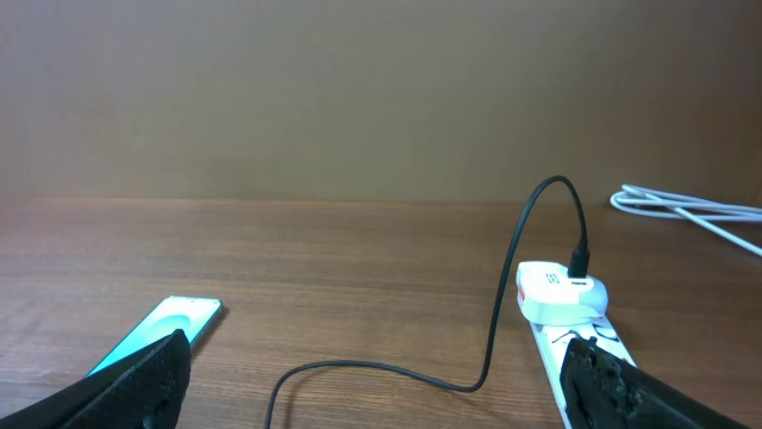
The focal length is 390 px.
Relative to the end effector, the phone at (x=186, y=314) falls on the left.
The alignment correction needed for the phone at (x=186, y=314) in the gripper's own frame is 191 mm left and 178 mm down.
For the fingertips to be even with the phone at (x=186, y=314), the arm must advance 232 mm.
